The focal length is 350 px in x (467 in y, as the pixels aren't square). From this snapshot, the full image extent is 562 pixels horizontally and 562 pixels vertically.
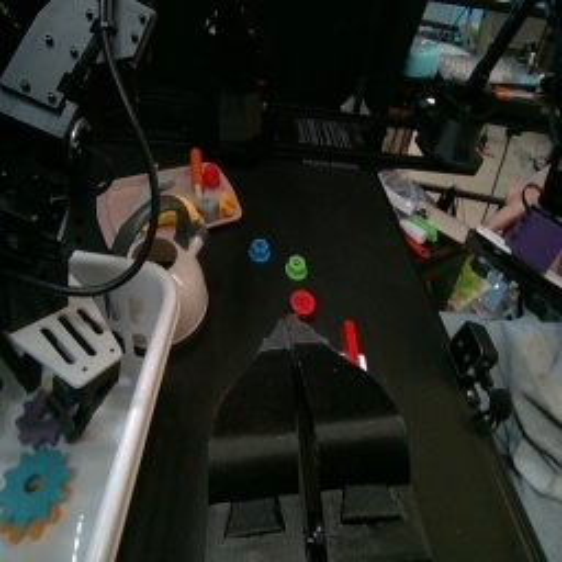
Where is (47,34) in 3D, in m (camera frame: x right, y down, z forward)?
(-0.149, -0.119, 0.216)

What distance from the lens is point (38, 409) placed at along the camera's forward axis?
0.334 meters

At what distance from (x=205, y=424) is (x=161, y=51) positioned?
2.125 feet

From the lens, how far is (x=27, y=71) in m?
0.214

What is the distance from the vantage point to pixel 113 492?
0.231m

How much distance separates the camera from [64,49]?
0.719ft

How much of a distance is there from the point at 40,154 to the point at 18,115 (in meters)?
0.024

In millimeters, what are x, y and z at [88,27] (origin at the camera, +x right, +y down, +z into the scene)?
(-126, -125, 222)

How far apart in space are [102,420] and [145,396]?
119mm

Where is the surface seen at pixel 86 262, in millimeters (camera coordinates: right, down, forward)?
(-200, -16, 349)

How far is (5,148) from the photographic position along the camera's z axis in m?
0.226

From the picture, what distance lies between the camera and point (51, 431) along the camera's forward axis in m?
0.327

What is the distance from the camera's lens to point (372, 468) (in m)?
0.066

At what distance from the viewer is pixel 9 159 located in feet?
0.746

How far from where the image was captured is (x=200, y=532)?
0.328 m
